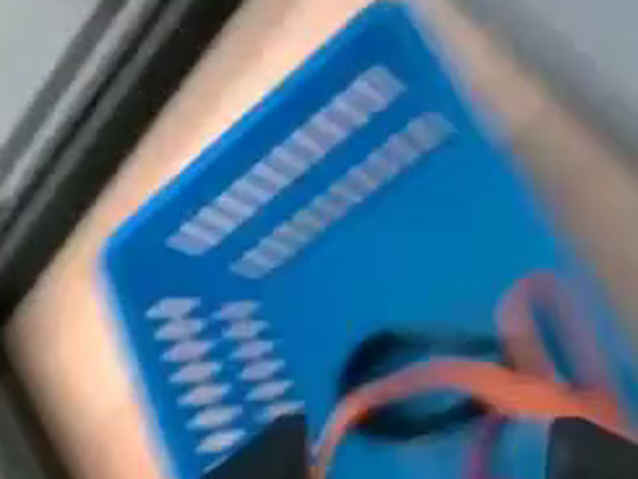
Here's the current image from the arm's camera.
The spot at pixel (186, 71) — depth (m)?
Approximately 0.303 meters.
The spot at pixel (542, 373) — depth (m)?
Approximately 0.201 meters.
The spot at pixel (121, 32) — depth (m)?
Approximately 0.305 meters.
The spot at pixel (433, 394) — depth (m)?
Approximately 0.215 meters.
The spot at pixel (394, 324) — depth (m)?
Approximately 0.233 meters.
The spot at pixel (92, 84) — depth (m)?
Approximately 0.308 meters.
